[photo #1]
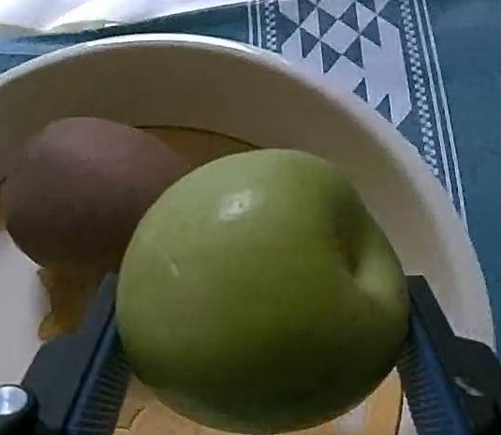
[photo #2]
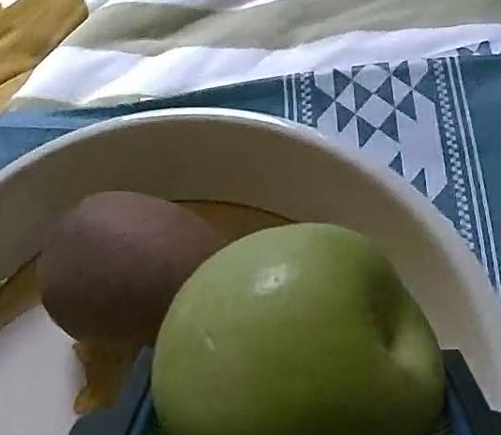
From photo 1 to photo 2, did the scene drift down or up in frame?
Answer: down
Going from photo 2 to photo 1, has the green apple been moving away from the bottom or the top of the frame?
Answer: the bottom
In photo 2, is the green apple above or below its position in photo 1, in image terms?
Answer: below
